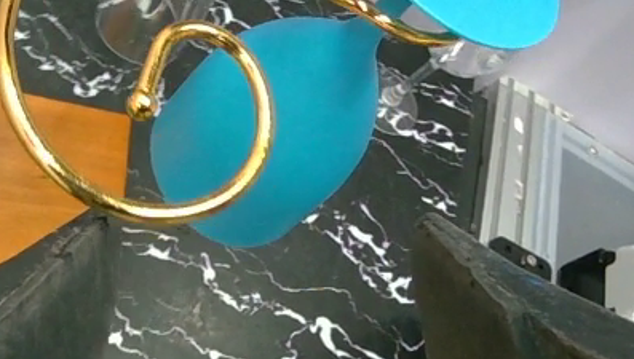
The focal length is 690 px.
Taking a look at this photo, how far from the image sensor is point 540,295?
0.325 feet

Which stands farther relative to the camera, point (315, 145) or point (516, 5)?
point (315, 145)

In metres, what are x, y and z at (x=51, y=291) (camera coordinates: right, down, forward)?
(-0.040, 0.017, 0.103)

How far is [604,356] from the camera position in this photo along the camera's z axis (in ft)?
0.24

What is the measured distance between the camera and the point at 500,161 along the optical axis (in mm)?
699

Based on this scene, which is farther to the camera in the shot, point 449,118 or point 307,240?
point 449,118

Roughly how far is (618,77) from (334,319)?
40.2 cm

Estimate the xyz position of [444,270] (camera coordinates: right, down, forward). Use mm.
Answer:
(22, 16, 123)

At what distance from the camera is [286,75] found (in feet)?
0.90

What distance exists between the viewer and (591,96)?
2.454 feet

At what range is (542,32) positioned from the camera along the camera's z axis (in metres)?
0.20

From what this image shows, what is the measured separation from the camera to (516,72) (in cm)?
74.6

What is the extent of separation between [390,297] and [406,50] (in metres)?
0.26

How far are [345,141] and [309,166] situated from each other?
0.02 meters

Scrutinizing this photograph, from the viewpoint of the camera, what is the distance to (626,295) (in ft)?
1.55

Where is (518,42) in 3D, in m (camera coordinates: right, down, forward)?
(0.056, -0.039, 0.196)

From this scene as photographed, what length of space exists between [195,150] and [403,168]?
13.74 inches

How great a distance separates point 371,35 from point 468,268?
0.17 m

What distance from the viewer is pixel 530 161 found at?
0.72m

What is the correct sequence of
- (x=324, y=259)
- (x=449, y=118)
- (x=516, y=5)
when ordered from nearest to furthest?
(x=516, y=5) → (x=324, y=259) → (x=449, y=118)

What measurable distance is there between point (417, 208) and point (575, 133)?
264mm

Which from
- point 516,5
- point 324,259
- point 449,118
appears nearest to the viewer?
point 516,5

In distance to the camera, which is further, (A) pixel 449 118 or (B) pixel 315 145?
(A) pixel 449 118
